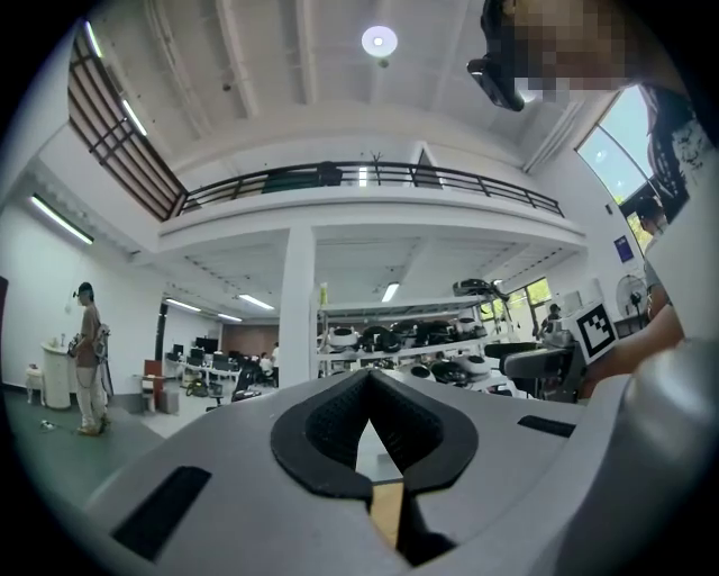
(1) How far is the spot at pixel (438,246) from where the picture was taken? (Unit: meters)
Solution: 2.65
(2) Compute the depth of the spot at pixel (214,333) in camera coordinates. (Unit: meters)
Solution: 5.61
(3) the depth at the spot at pixel (412,279)? (Unit: meters)
Solution: 3.85
(4) In this image, which is closer: the spot at pixel (488,268) or the spot at pixel (518,330)?
Solution: spot at pixel (488,268)
(5) The spot at pixel (509,332) or the spot at pixel (495,191): which one is farther away from the camera?
Solution: spot at pixel (495,191)
